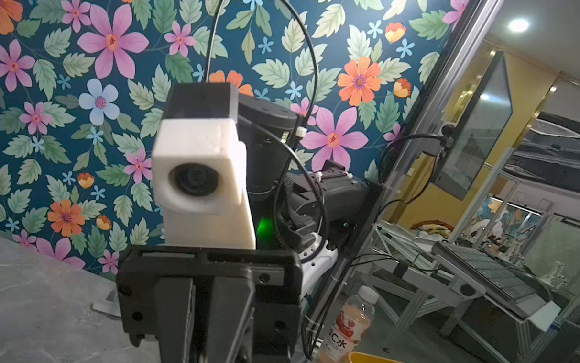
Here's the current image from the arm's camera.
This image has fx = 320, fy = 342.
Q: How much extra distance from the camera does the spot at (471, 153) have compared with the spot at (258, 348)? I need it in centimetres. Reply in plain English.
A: 55.6 centimetres farther.
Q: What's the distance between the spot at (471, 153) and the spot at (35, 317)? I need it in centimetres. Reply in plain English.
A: Around 85.6 centimetres, point to point.
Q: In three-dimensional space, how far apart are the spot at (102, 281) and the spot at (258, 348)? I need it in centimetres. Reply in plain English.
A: The distance is about 59.7 centimetres.
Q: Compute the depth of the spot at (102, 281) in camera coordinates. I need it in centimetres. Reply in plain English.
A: 61.7 centimetres from the camera.
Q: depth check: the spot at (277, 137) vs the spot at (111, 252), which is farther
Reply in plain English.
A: The spot at (111, 252) is the more distant one.
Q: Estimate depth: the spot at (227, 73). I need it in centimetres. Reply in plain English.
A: Somewhere near 67.5 centimetres.
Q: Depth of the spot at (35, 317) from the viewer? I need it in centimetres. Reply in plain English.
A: Close to 44.6 centimetres.
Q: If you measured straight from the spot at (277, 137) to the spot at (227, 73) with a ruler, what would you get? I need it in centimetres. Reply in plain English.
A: About 49.1 centimetres, straight-line.
